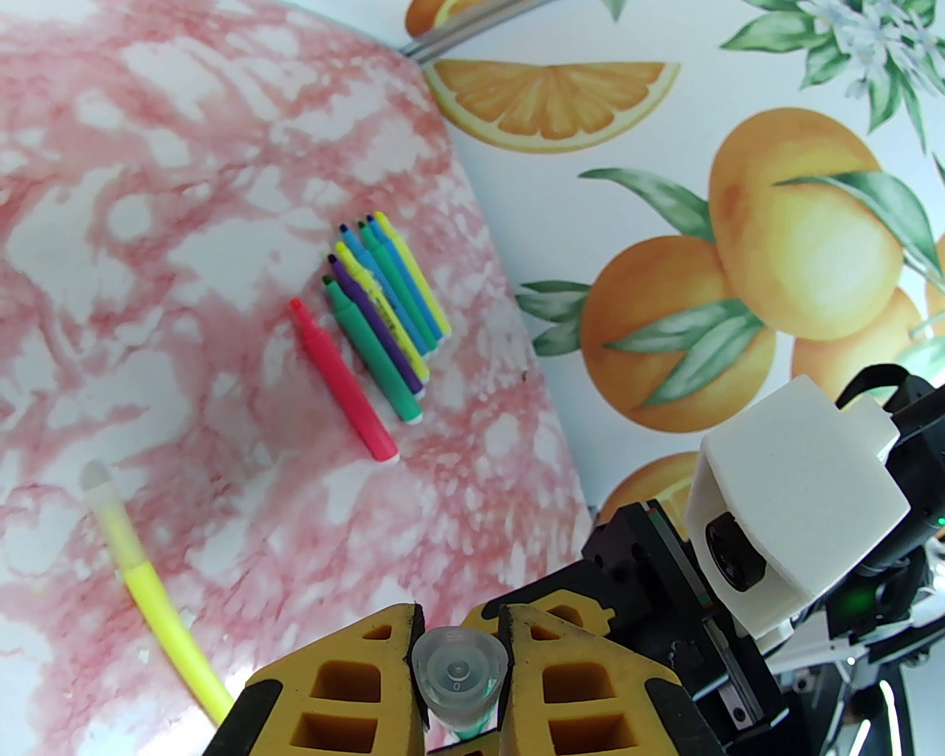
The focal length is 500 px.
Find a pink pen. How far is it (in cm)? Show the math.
Pixel: (345, 379)
Edges: (291, 300), (389, 459)
Size in pixels = sqrt((389 - 291)^2 + (459 - 300)^2) = 187 px
Real size: about 11.7 cm
Distance from the camera = focal length * real size / size in pixels = 500 * 11.7 / 187 = 31.3 cm
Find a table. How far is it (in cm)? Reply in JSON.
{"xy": [111, 184], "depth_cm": 18.8}
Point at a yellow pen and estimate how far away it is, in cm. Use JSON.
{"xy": [159, 612], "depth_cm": 15.7}
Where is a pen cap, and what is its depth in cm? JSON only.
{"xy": [458, 675], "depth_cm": 6.9}
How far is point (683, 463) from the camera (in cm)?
65.2
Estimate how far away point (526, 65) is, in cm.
56.3
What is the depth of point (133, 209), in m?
0.20
